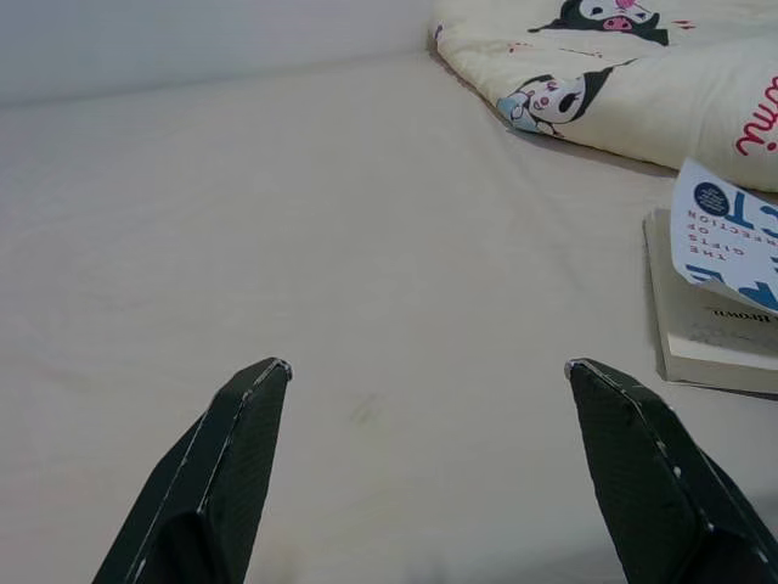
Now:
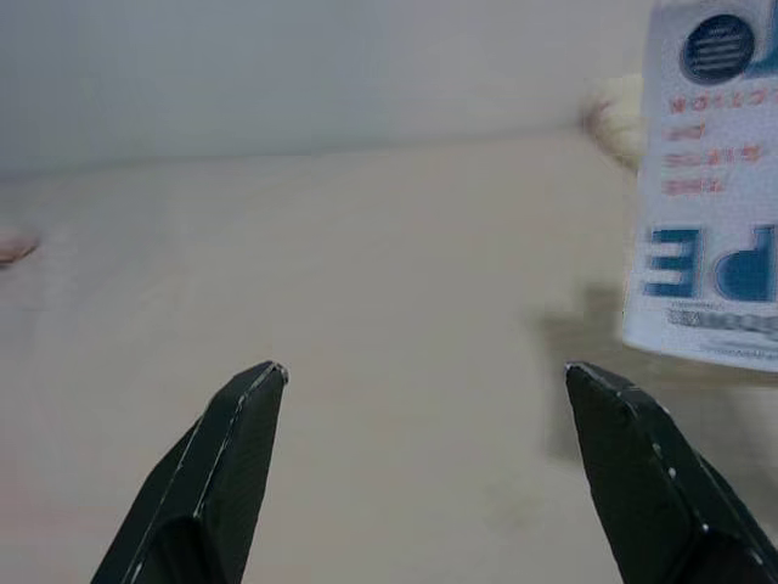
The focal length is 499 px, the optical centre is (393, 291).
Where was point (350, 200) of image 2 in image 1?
[189, 141]
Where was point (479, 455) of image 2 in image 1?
[329, 364]
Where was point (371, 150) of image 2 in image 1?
[207, 87]
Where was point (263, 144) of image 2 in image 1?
[79, 86]
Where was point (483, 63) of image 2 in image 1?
out of view
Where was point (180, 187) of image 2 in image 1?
out of view
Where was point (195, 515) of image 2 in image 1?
on the gripper
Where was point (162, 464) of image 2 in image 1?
on the gripper
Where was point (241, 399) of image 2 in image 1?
on the gripper
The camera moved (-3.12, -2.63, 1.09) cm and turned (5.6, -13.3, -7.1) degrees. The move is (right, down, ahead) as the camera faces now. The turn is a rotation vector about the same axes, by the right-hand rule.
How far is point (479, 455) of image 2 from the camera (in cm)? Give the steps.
Same point in image 1: (329, 364)
Lens distortion: small
Corrected for the turn = (329, 364) rotated by (-5.6, 13.3, 7.1) degrees = (433, 413)
Disparity in x = 433 − 479 = -46 px
Pixels from centre = 433 − 393 = 40 px
Depth = (focal length × move right − pixels from centre × move ahead) / disparity = (499 × (-3.12) − 40 × 1.09) / (-46) = (-1556.88 − 43.6) / (-46) = -1600.48 / (-46) = 34.8 cm
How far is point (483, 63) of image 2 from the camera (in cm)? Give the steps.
Same point in image 1: out of view, so can't triangulate
Depth ≈ 85.9 cm
